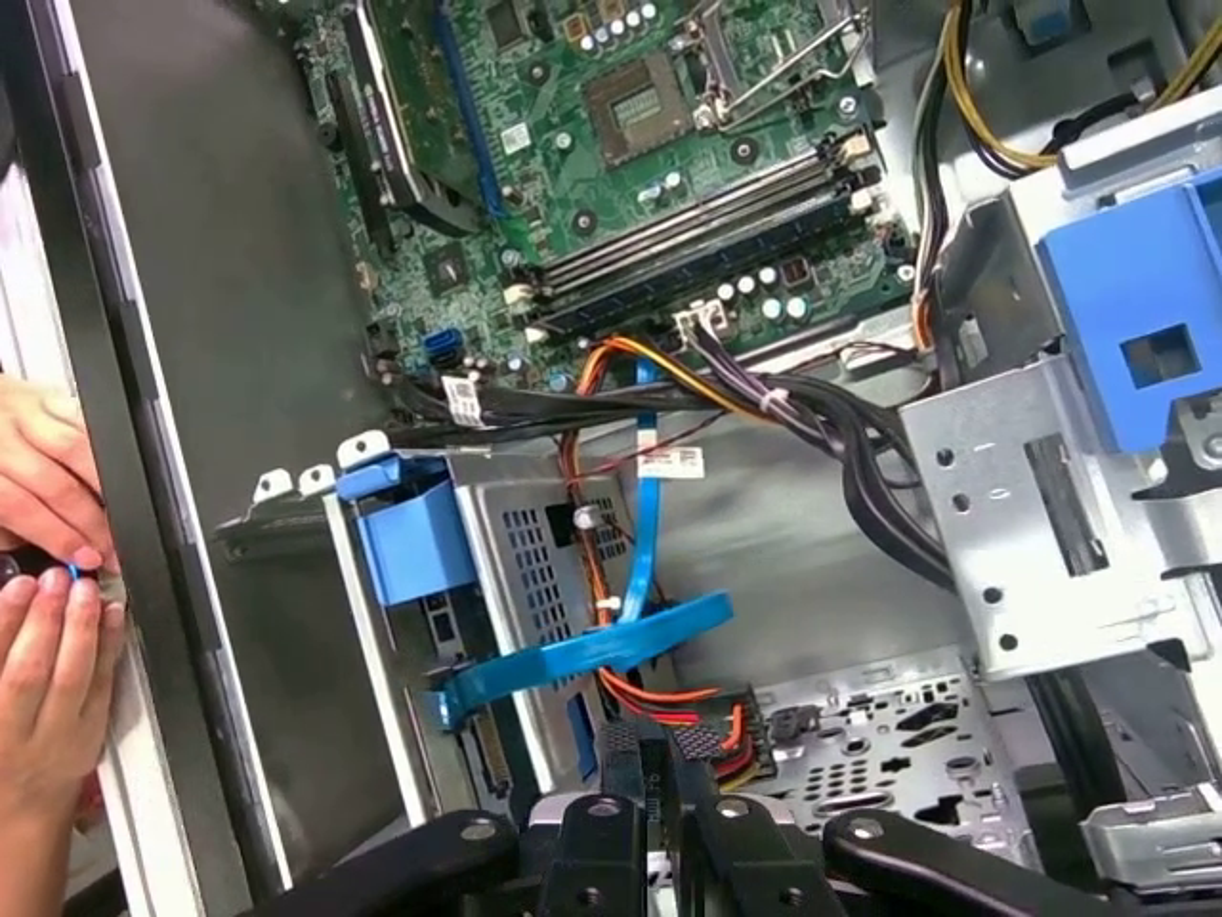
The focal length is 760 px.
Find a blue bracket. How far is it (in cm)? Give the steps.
Pixel: (531, 673)
Edge pixels: (438, 705), (729, 607)
Size in the image = √((729 − 438)² + (705 − 607)²) = 307 px
True size ≈ 8.6 cm
Distance from the camera = focal length × true size ÷ size in the image = 760 × 8.6 ÷ 307 = 21.3 cm
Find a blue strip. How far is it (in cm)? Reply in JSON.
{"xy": [646, 486], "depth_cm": 28.0}
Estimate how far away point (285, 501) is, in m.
0.232
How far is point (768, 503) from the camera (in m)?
0.335
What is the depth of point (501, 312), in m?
0.353
